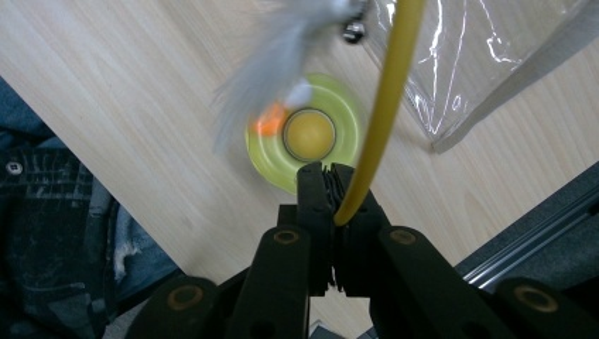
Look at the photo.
<question>The blurred grey feather at column 273, row 54 vs pixel column 310, row 170, which is nearer the lens?</question>
<answer>pixel column 310, row 170</answer>
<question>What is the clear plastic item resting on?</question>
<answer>The clear plastic item is resting on the light wooden table.</answer>
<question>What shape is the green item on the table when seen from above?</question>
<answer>Round</answer>
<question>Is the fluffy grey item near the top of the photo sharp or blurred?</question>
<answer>The fluffy grey item is blurred.</answer>
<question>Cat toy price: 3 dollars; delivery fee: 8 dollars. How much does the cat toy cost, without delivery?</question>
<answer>3 dollars</answer>
